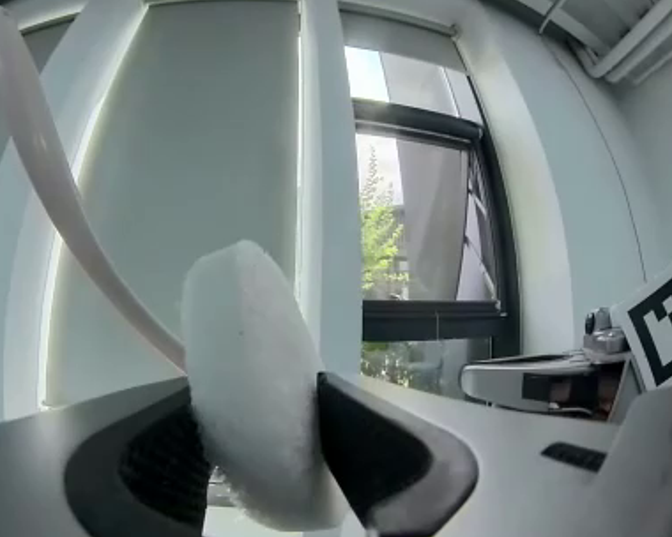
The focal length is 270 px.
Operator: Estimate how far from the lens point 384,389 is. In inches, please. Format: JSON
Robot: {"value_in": 3.8}
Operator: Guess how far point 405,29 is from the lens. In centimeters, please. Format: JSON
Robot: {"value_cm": 124.7}
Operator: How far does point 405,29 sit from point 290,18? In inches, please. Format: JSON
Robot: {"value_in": 27.6}
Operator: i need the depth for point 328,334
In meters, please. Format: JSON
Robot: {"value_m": 0.592}
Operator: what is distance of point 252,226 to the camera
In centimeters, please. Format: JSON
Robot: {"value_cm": 80.0}
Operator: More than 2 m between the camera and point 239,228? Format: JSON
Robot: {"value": false}
